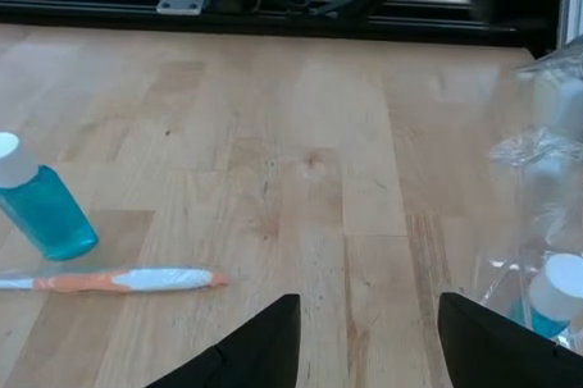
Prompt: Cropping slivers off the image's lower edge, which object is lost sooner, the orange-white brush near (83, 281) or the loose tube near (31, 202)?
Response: The orange-white brush

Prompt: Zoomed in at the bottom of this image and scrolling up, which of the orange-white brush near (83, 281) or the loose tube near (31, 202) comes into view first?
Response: The orange-white brush

